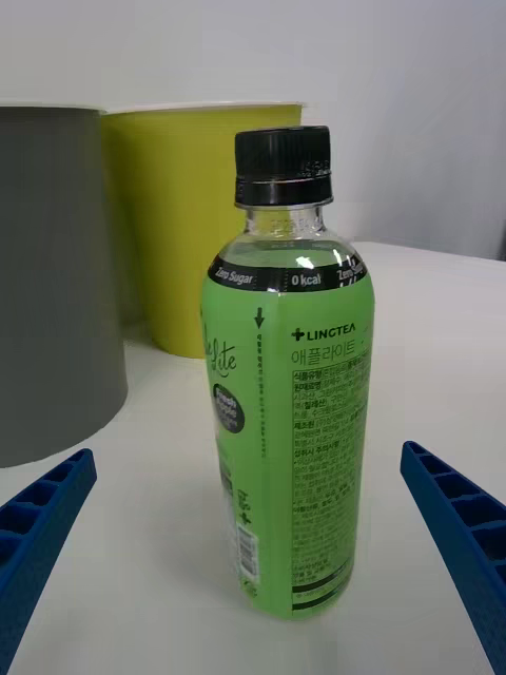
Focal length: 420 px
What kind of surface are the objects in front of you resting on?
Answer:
A plain white surface
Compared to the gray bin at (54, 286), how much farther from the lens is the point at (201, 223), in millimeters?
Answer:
99 millimetres
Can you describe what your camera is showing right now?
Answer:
A green drink bottle with a black cap stands on a white surface between the blue fingers of a gripper, with a gray container and a yellow container behind it.
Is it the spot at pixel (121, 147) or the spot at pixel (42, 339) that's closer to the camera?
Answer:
the spot at pixel (42, 339)
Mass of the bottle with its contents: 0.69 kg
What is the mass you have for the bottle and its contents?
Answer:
0.69 kg
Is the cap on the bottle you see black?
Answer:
Yes, it's black.
